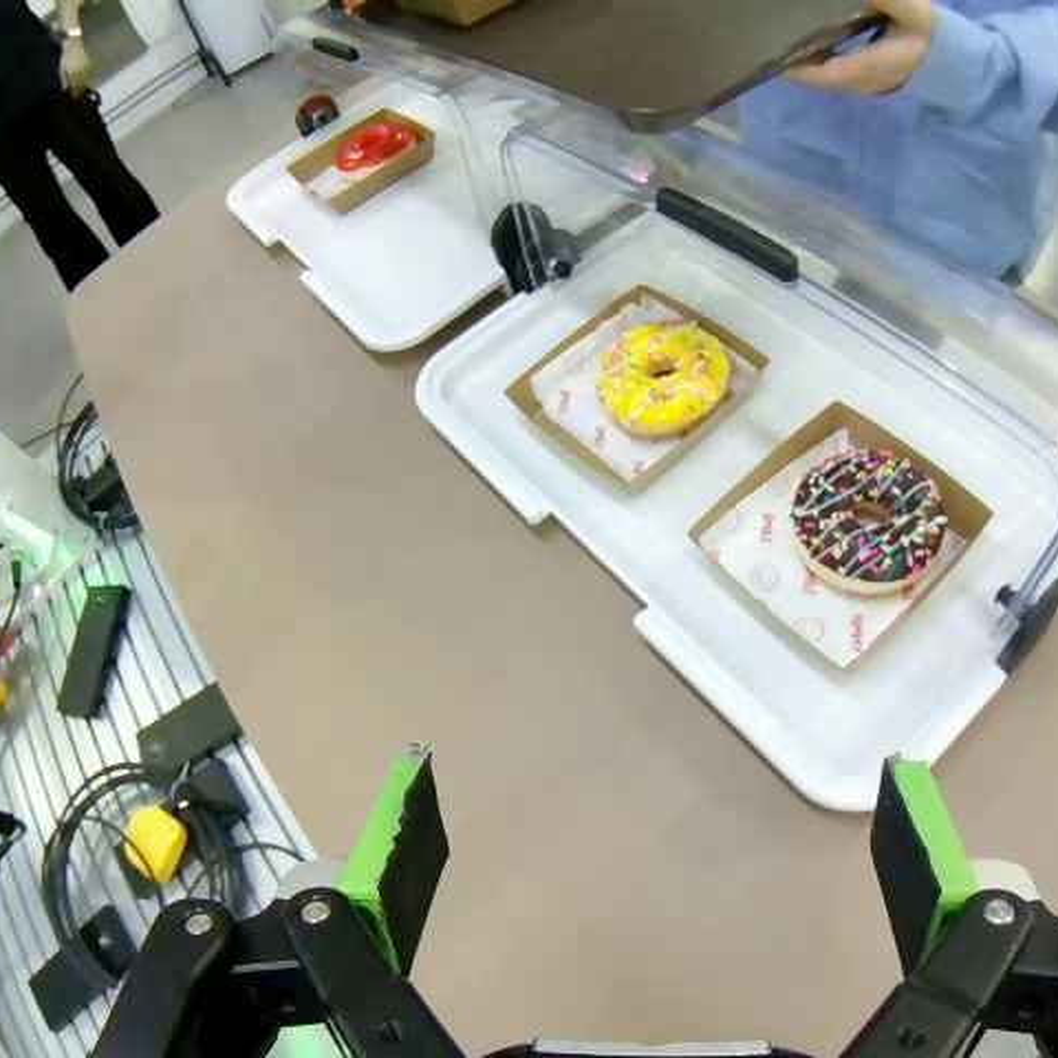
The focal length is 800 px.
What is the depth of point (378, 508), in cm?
57.3
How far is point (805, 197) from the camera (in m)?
0.390
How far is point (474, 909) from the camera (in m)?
0.424
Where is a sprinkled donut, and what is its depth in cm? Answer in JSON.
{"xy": [869, 519], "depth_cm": 45.6}
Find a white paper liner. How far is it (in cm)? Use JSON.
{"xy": [752, 545], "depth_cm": 49.8}
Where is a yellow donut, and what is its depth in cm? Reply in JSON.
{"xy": [664, 380], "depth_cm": 54.0}
